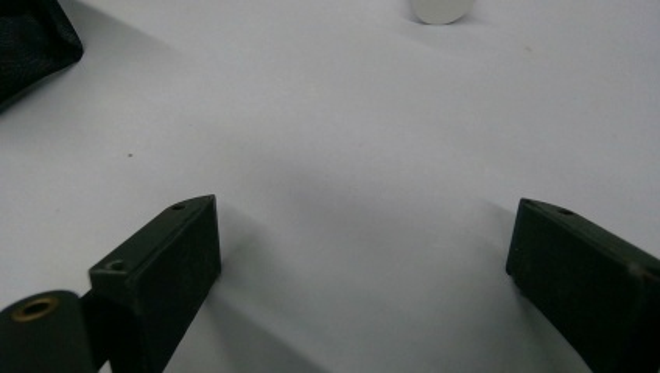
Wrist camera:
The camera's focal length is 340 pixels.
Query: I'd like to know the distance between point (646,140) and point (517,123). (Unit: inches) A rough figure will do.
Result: 2 in
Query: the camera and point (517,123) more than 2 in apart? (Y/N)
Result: Y
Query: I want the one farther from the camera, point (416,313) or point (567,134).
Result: point (567,134)
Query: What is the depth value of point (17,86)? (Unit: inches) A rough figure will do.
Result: 5 in
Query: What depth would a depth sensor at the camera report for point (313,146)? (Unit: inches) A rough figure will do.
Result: 5 in
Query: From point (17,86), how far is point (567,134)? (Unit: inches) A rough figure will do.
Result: 8 in
